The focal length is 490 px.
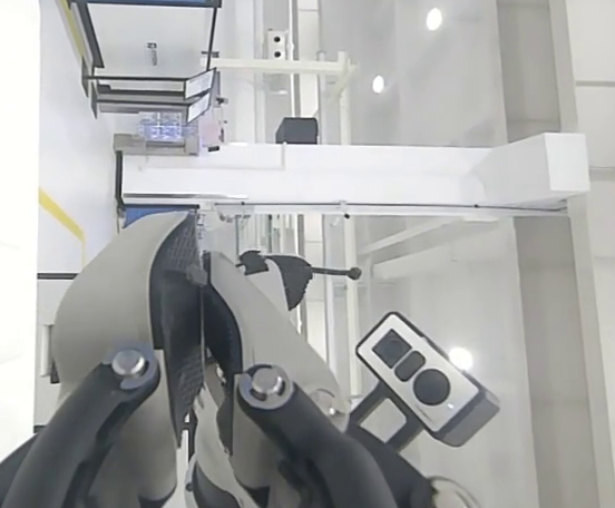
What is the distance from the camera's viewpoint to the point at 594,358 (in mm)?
3444

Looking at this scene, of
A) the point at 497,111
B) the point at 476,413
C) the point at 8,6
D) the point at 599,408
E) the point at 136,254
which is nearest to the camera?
the point at 136,254

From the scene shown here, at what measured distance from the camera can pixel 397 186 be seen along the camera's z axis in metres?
3.613

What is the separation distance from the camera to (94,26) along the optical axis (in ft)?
7.740

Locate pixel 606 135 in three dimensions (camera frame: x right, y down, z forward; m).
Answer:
(1.839, -0.790, 3.722)

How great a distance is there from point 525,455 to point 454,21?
324.1cm

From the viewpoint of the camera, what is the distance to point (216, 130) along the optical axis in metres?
3.393

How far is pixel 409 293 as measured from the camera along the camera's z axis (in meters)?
4.701

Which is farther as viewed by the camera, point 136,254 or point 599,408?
point 599,408

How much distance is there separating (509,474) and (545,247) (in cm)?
156.2

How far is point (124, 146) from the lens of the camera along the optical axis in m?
3.295

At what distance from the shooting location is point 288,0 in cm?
448.3

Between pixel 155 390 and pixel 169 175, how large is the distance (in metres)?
3.395

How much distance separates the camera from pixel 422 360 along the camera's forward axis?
279 mm

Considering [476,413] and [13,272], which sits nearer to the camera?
[476,413]

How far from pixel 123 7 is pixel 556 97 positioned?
3190 millimetres

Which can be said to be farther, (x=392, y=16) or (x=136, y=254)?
(x=392, y=16)

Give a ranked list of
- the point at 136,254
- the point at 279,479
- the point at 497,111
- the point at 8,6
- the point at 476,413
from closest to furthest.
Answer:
the point at 279,479 < the point at 136,254 < the point at 476,413 < the point at 8,6 < the point at 497,111

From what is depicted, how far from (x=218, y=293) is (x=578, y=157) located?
3.864m

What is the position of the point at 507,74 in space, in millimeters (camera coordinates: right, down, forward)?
(1387, -1346, 4047)

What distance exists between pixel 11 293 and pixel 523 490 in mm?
3946

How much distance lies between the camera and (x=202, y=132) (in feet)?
10.901

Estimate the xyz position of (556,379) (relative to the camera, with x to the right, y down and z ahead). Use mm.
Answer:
(1534, 804, 3761)
